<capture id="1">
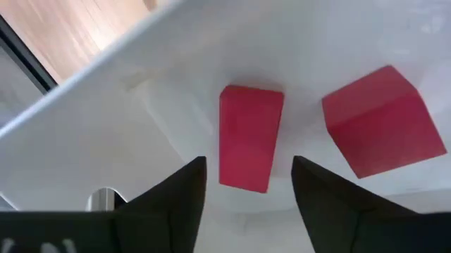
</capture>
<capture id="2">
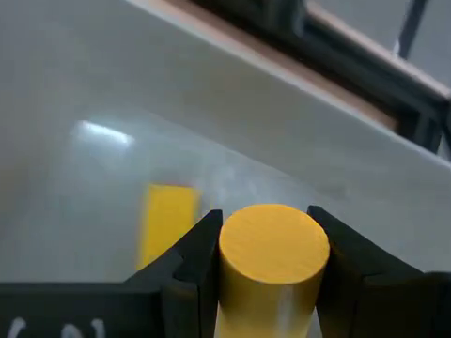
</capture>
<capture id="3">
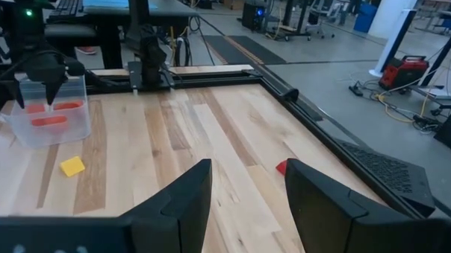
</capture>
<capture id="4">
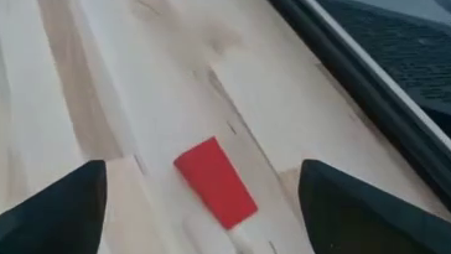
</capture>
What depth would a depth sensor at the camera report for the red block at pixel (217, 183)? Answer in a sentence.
The depth is 28.3 cm.
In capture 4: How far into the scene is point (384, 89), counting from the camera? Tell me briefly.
34.0 cm or so.
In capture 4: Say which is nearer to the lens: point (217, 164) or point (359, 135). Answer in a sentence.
Point (217, 164) is in front.
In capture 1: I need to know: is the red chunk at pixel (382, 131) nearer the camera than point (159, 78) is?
yes
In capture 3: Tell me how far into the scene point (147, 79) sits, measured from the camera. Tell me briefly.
About 71.9 cm from the camera.
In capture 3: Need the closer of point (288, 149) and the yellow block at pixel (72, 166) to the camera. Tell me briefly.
The yellow block at pixel (72, 166), I think.
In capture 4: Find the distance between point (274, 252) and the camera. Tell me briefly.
27.2 cm or so.
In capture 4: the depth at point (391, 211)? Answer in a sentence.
Point (391, 211) sits about 8.0 cm away.
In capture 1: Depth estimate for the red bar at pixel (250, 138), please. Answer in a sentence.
The depth is 11.5 cm.
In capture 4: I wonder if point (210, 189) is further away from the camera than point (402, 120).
no
